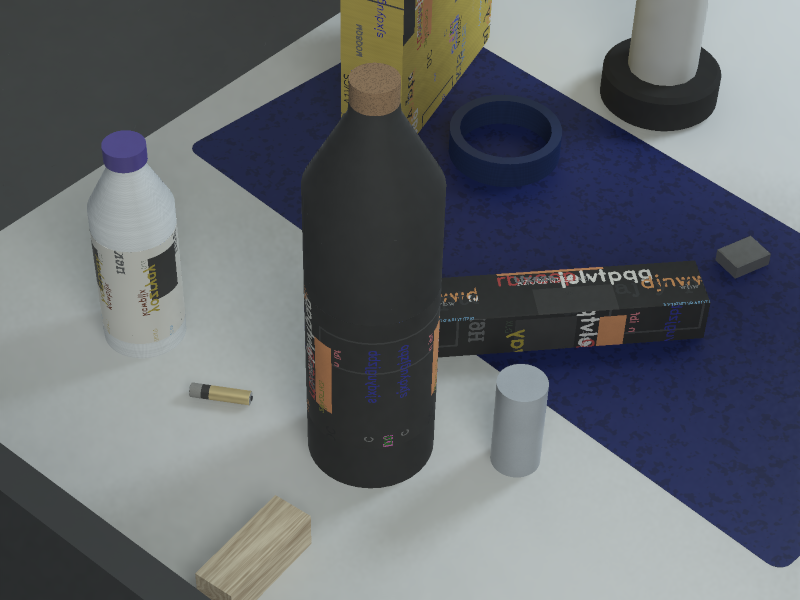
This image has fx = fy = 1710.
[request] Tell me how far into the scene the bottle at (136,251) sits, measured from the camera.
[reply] around 117cm
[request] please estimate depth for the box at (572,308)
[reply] around 124cm
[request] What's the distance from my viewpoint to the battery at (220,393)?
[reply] around 121cm
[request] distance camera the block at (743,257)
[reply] around 132cm
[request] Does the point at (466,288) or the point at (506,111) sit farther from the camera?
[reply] the point at (506,111)
